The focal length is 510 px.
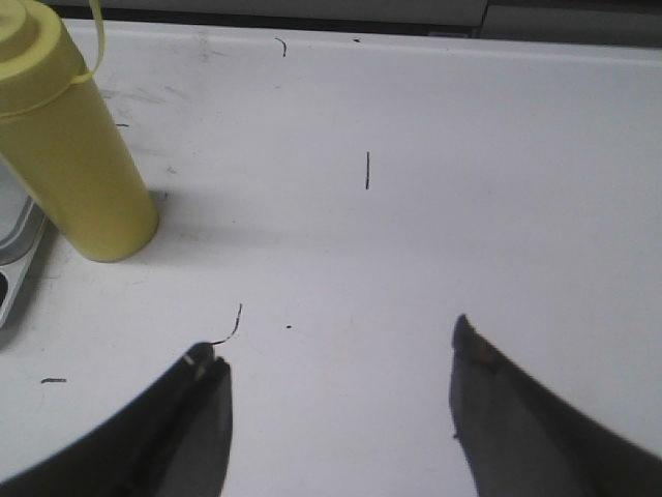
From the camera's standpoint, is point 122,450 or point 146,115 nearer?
point 122,450

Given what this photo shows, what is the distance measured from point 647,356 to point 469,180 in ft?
0.571

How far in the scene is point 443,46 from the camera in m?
0.493

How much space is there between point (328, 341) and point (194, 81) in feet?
0.890

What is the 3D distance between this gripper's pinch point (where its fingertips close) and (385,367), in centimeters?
22.5

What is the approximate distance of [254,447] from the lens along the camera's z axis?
305 mm

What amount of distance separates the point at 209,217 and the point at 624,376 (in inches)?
12.02

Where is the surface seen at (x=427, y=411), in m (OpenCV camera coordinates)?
(0.062, 0.109, 0.319)

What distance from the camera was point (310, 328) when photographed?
13.57 inches

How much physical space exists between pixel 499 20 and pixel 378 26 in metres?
0.116

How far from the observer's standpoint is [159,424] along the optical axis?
0.258ft

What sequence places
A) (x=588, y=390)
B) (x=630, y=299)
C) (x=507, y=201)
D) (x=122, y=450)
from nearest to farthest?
(x=122, y=450) → (x=588, y=390) → (x=630, y=299) → (x=507, y=201)

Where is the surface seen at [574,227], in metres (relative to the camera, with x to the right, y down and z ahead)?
(0.188, -0.007, 0.391)

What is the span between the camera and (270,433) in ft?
1.016

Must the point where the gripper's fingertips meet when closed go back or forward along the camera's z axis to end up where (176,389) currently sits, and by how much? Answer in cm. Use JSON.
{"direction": "back", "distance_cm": 2.7}

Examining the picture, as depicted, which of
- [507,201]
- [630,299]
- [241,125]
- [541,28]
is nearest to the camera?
[630,299]

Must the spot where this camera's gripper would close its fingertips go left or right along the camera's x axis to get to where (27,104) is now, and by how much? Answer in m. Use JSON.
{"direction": "left", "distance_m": 0.142}

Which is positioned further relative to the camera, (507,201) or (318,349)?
(507,201)

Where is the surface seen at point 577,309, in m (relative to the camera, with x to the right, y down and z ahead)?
(0.173, 0.050, 0.356)

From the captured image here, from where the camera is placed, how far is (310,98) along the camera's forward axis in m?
0.456

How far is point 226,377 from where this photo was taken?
4.43 inches

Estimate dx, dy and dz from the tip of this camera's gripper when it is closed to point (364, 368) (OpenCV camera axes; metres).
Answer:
(0.021, 0.054, 0.215)

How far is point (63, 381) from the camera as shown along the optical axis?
0.321 metres

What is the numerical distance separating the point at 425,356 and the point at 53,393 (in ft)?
0.773

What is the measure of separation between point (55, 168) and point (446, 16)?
1.255 ft

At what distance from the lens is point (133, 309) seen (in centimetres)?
34.8

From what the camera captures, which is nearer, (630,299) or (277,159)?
(630,299)
